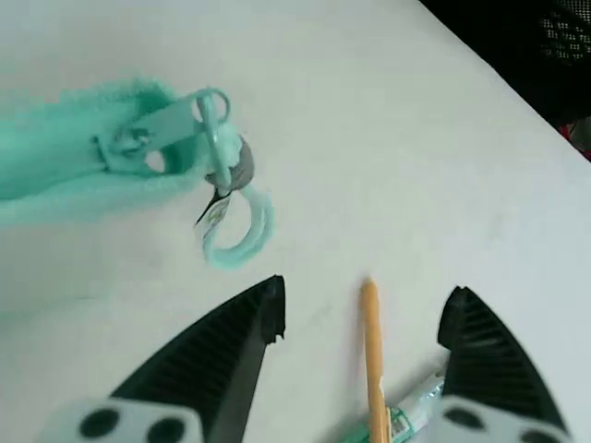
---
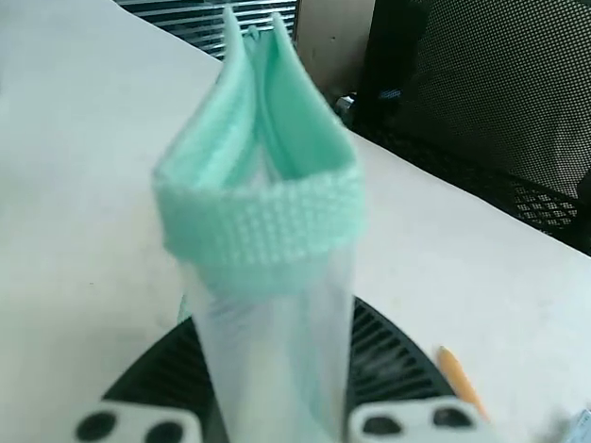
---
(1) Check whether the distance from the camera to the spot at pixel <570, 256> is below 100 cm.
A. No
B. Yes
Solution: B.
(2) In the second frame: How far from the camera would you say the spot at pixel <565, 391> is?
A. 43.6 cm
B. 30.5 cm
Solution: B.
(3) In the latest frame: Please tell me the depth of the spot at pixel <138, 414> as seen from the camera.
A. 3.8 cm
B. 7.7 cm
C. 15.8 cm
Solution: B.
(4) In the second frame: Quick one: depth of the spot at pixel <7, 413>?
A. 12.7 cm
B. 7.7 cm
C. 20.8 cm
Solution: C.
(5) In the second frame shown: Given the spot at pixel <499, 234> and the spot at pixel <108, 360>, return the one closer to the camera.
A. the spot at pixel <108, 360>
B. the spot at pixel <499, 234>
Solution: A.
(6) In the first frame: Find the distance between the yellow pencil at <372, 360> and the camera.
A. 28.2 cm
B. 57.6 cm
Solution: A.
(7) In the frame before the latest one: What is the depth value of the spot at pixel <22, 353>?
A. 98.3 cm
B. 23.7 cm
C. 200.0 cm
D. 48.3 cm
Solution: B.
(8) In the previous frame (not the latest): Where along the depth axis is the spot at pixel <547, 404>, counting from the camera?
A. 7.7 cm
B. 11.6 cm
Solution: A.
